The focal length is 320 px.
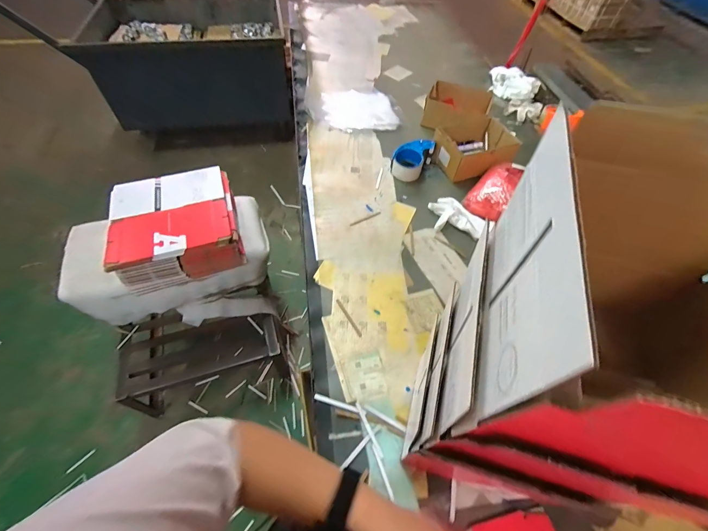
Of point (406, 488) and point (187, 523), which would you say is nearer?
point (187, 523)

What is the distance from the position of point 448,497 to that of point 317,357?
1.030ft

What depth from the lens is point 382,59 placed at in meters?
1.35

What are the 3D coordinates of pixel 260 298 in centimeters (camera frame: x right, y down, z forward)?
(-36.6, 13.0, 127.2)

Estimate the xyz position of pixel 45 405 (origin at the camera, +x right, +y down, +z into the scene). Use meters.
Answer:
(-1.216, 0.554, 1.266)

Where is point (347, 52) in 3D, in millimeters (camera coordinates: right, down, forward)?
(-27, -890, 1366)

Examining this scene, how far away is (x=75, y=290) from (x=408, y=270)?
996mm

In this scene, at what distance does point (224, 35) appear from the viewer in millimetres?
1962

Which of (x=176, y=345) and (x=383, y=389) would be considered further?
(x=176, y=345)

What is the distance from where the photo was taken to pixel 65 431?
127.8 cm

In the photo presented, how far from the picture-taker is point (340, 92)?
1.15m

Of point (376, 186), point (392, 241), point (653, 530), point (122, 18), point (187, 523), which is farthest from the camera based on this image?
point (122, 18)

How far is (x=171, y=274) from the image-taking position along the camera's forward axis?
972 millimetres

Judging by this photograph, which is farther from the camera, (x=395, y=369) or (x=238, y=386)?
(x=238, y=386)

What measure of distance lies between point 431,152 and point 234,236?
0.63m

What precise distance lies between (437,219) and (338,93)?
0.63m

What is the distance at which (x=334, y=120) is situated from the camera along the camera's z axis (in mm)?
1068

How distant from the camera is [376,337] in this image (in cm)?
65.4

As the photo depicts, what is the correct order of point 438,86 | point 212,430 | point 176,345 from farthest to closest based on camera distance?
point 176,345, point 438,86, point 212,430

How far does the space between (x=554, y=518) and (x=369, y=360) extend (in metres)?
0.37

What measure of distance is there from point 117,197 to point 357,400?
3.274ft

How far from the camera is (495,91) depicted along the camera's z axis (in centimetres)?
124.0

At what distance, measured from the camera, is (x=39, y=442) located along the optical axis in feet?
4.16
